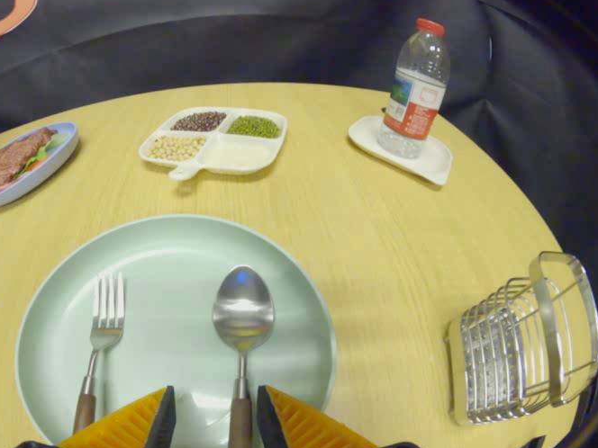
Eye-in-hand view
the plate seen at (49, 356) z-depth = 4 inches
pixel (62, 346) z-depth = 5 inches
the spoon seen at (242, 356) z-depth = 6 inches
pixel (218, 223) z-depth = 8 inches
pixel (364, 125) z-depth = 16 inches
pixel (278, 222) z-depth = 9 inches
